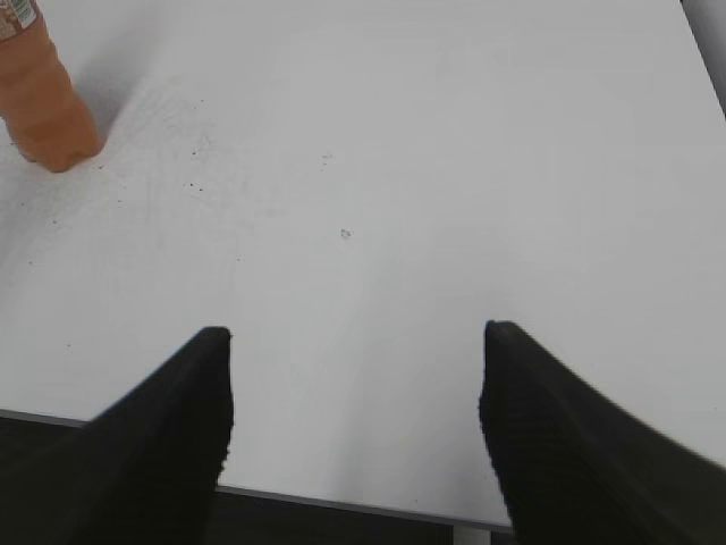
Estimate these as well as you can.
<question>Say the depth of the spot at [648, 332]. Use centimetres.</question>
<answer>37 centimetres</answer>
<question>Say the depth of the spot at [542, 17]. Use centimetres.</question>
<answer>59 centimetres</answer>
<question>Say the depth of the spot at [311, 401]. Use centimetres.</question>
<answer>34 centimetres</answer>
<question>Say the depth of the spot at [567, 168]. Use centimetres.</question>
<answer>46 centimetres</answer>
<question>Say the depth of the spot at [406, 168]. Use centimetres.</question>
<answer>46 centimetres</answer>
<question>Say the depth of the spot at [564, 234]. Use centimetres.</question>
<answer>42 centimetres</answer>
